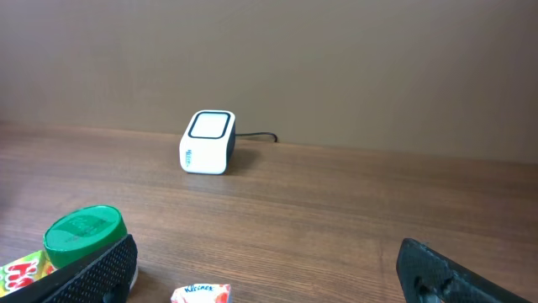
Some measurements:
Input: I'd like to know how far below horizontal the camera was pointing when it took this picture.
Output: 26 degrees
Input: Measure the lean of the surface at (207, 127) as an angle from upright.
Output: 71 degrees
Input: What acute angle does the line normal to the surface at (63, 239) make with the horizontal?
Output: 86 degrees
